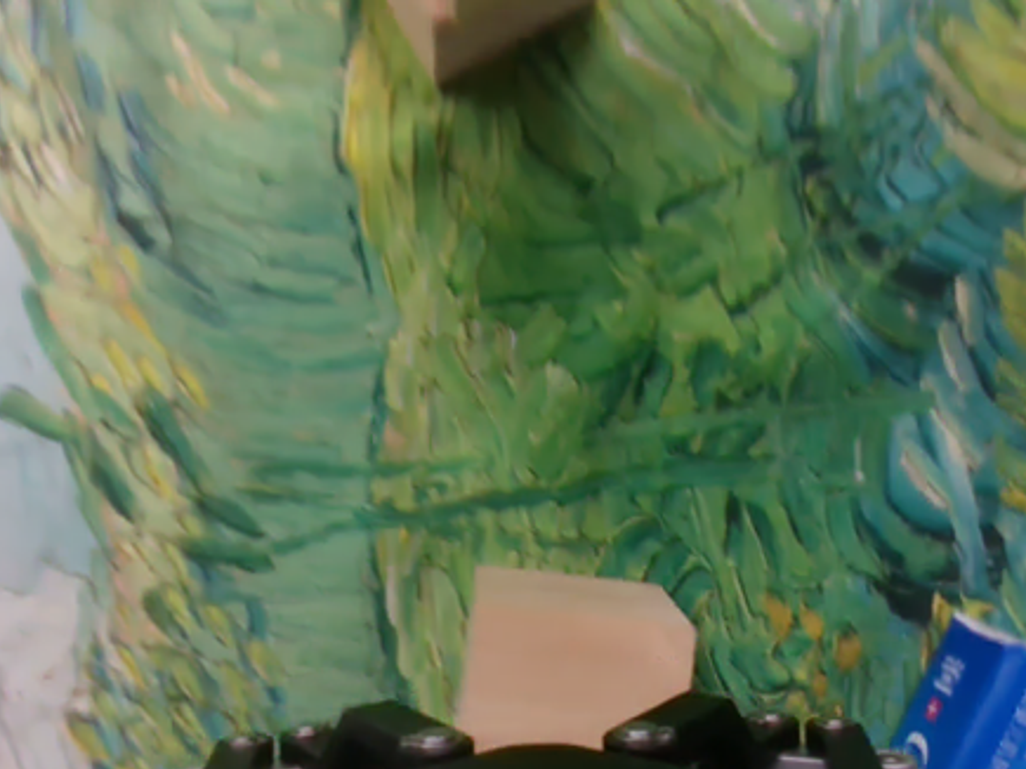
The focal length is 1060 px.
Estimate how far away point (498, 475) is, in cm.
33.5
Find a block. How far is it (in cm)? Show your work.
Pixel: (579, 640)
Endpoints: (467, 656), (690, 679)
Span in the image = √((690 − 467)² + (679 − 656)²) = 224 px
Real span ≈ 5.9 cm
Distance from the camera = focal length × real span ÷ span in the image = 1060 × 5.9 ÷ 224 = 27.9 cm
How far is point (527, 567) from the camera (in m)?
0.337
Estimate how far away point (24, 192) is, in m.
0.323
